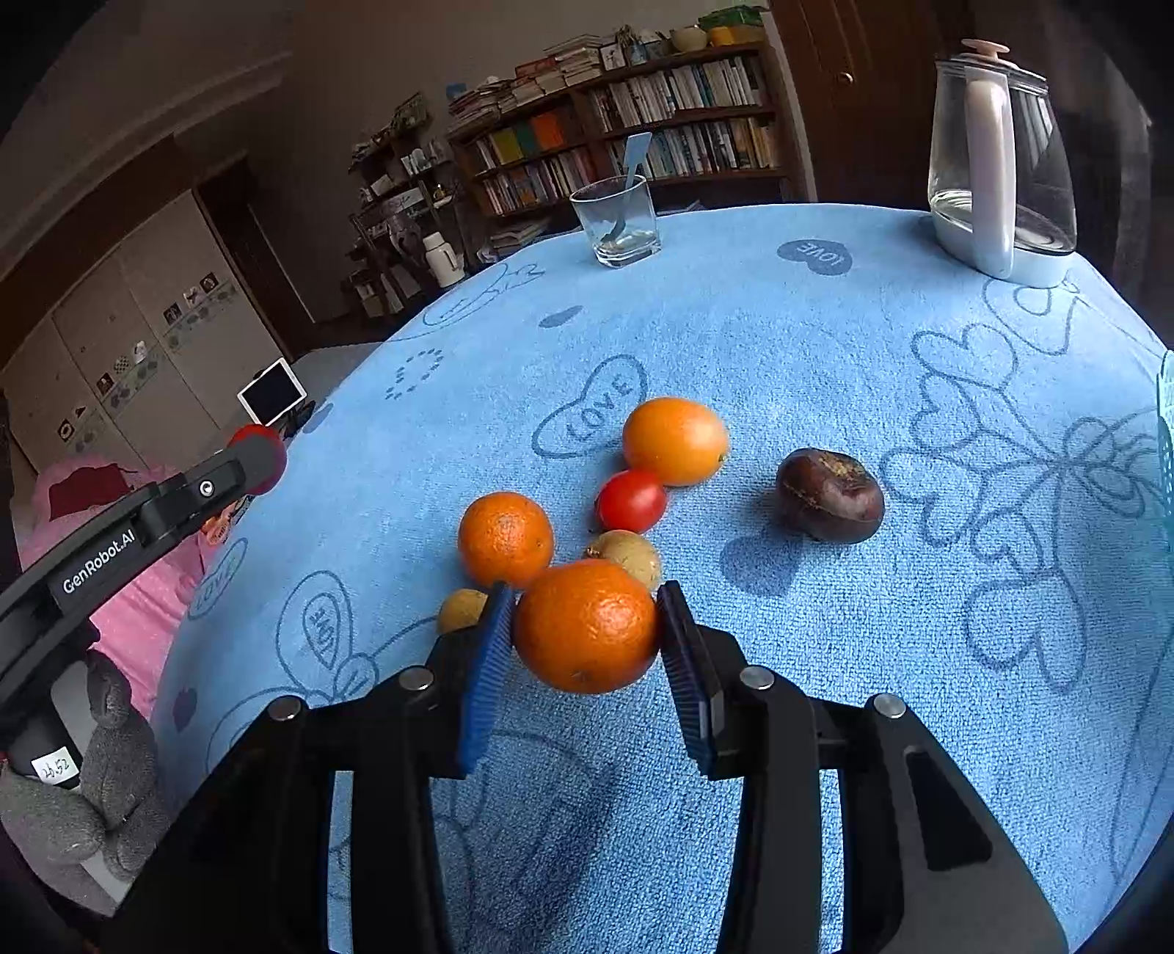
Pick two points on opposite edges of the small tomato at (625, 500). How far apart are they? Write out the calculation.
Physical span: about 2.8 cm
Opposite edges: (597, 498), (667, 503)
Apparent span = sqrt((667 - 597)^2 + (503 - 498)^2) = 70 px
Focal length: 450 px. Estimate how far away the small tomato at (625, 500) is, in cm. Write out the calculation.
Depth = focal length * physical span / apparent span = 450 * 2.8 / 70 = 18.0 cm
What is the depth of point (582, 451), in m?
0.23
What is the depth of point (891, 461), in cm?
16.1
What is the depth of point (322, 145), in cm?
234.5
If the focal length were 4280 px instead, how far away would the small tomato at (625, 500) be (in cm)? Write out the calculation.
Depth = focal length * physical span / apparent span = 4280 * 2.8 / 70 = 171.2 cm
